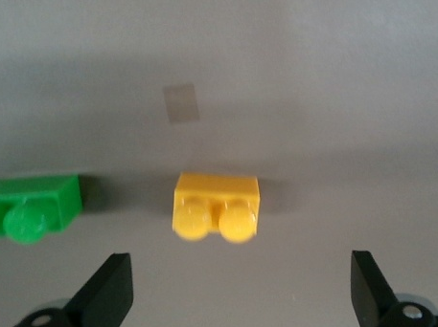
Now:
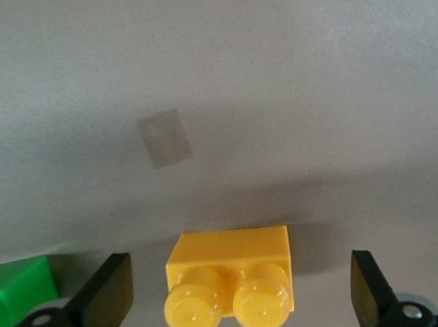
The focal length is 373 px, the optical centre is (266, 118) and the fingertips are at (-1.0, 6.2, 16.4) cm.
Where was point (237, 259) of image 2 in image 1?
[222, 194]
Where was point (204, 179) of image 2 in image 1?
[205, 137]
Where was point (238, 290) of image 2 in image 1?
[222, 213]
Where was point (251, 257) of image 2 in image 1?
[232, 194]
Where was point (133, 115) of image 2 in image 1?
[160, 81]
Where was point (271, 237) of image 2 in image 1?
[246, 183]
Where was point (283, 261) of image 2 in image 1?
[254, 199]
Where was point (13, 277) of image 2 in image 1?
[57, 185]
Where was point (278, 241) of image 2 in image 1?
[251, 186]
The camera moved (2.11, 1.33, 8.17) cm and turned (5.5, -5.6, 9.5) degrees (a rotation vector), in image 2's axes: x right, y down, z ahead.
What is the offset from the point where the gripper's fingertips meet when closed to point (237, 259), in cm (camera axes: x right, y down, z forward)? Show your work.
Same point in image 1: (222, 194)
Lens distortion: small
Corrected for the turn = (222, 194) rotated by (-5.5, 5.6, -9.5) degrees = (274, 235)
Disparity in x = 274 - 237 = 37 px
Pixels from centre = 274 - 266 = 8 px
Depth = (focal length * move right - pixels from centre * move ahead) / disparity = (373 * 2.11 - 8 * 8.17) / 37 = (787.03 - 65.36) / 37 = 721.67 / 37 = 19.5 cm
Right of the camera = (x - centre x) * depth / focal length = (237 - 266) * 19.5 / 373 = -1.5 cm
Down from the camera = (y - centre y) * depth / focal length = (259 - 118) * 19.5 / 373 = 7.4 cm
From the fingertips = (right, down, depth) - fingertips = (-1.5, 7.4, 19.5) - (-1.0, 6.2, 16.4) = (-0.5, 1.2, 3.1) cm
Is that point where the fingertips would close? no
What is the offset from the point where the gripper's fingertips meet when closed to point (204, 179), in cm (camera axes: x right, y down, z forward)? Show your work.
Same point in image 1: (205, 137)
Lens distortion: small
Corrected for the turn = (205, 137) rotated by (-5.5, 5.6, -9.5) degrees = (248, 179)
Disparity in x = 248 - 204 = 44 px
Pixels from centre = 248 - 266 = -18 px
Depth = (focal length * move right - pixels from centre * move ahead) / disparity = (373 * 2.11 - (-18) * 8.17) / 44 = (787.03 - (-147.06)) / 44 = 934.09 / 44 = 21.2 cm
Right of the camera = (x - centre x) * depth / focal length = (204 - 266) * 21.2 / 373 = -3.5 cm
Down from the camera = (y - centre y) * depth / focal length = (179 - 118) * 21.2 / 373 = 3.5 cm
From the fingertips = (right, down, depth) - fingertips = (-3.5, 3.5, 21.2) - (-1.0, 6.2, 16.4) = (-2.5, -2.7, 4.8) cm
Is that point where the fingertips would close? no
